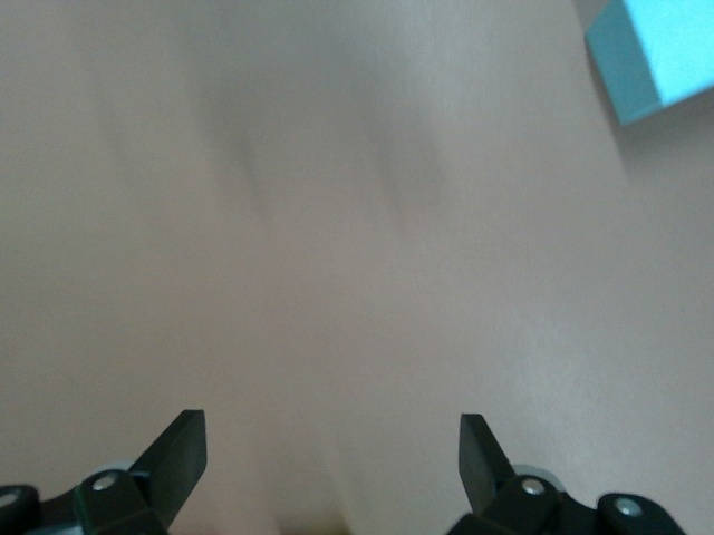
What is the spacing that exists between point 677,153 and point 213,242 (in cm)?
32.5

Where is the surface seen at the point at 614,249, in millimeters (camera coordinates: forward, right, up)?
(282, 167, 15)

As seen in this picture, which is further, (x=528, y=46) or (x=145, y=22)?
(x=145, y=22)

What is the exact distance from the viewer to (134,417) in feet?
1.249

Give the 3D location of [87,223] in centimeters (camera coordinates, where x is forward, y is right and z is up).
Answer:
(36.1, -23.0, 4.1)

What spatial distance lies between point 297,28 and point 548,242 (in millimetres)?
229

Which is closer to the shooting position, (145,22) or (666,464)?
(666,464)

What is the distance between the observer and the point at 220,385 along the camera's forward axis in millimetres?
358

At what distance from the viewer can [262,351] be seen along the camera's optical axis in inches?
13.59

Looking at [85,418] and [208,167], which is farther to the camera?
[85,418]

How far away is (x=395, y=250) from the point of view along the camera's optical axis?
0.312 metres

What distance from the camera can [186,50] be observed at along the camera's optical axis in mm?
321

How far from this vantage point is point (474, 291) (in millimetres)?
305

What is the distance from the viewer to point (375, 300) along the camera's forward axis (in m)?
0.320

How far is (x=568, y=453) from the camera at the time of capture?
309 mm

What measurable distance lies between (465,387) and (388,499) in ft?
0.376

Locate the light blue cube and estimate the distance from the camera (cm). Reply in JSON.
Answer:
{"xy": [657, 56], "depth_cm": 20.7}

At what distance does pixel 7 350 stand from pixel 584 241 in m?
0.499
